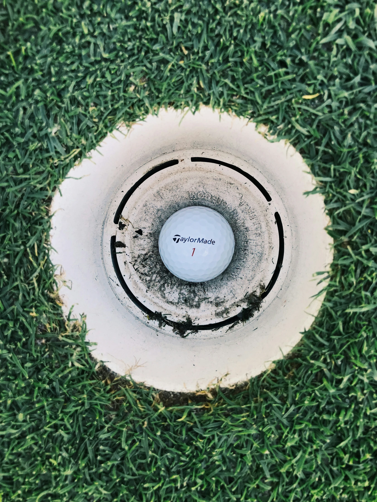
Give your best guess for how wide the scuffed white rim at (143, 338) is. (Unit: meters) Roughly is fine. Format: JSON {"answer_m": 0.12}
